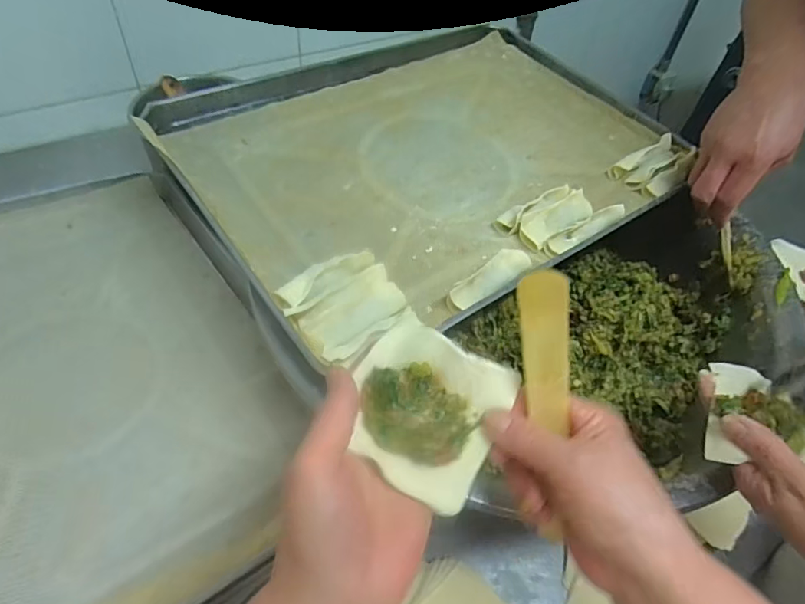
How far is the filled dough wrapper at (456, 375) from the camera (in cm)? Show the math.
Opposite edges: (353, 372), (488, 451)
True size ≈ 9.1 cm
Size in the image = √((488 - 353)² + (451 - 372)²) = 156 px
Focal length ≈ 520 px
Depth = focal length × true size / size in the image = 520 × 9.1 / 156 = 30.3 cm
